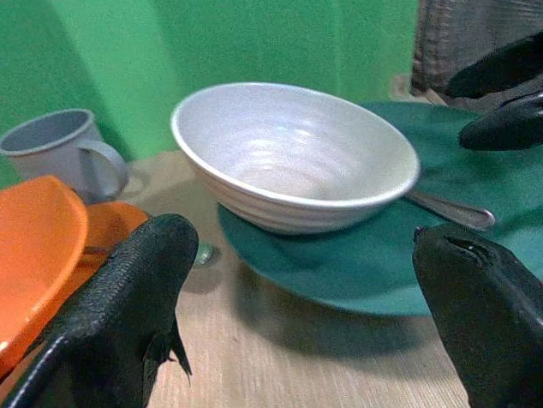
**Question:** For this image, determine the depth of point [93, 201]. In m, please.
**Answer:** 0.314 m

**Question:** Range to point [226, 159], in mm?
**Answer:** 251 mm

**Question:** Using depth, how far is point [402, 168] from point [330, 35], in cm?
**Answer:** 19.5 cm

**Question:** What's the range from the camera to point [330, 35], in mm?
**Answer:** 350 mm

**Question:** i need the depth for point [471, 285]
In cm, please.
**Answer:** 7.3 cm

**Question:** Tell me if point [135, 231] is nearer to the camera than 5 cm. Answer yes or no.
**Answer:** no

